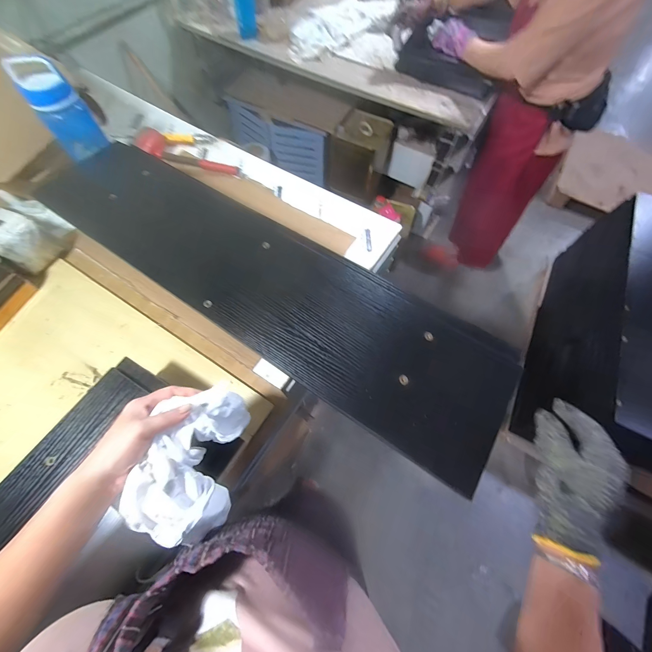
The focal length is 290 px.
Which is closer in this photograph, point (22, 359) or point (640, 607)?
point (22, 359)

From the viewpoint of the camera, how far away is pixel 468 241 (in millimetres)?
1524

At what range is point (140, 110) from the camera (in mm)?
968

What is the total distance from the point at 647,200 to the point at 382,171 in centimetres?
116.6

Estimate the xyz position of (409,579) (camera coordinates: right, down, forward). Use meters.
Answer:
(0.319, 0.972, 1.112)

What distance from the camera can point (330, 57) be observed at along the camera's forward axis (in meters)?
1.142

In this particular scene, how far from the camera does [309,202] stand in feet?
2.758

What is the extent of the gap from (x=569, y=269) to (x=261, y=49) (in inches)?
69.63

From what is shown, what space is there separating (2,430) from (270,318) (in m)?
0.593

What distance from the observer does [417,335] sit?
0.467 meters

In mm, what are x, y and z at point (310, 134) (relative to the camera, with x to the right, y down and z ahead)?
(-80, -1001, 1513)

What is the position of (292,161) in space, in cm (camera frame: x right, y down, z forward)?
(-18.6, -90.6, 159.1)

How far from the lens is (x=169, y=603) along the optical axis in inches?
10.05

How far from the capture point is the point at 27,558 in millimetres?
282

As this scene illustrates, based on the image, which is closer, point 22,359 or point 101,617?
point 101,617

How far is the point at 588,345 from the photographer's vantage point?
104.8cm

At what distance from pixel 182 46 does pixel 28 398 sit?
157.8 cm

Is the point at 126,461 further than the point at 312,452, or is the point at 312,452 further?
the point at 312,452

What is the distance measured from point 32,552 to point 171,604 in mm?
156

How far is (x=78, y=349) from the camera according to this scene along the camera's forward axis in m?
0.644

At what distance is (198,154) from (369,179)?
889 millimetres

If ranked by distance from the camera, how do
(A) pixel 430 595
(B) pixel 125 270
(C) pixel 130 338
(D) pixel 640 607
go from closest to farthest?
(C) pixel 130 338
(B) pixel 125 270
(A) pixel 430 595
(D) pixel 640 607

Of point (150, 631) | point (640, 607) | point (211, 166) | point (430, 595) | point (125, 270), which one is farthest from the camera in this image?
point (640, 607)
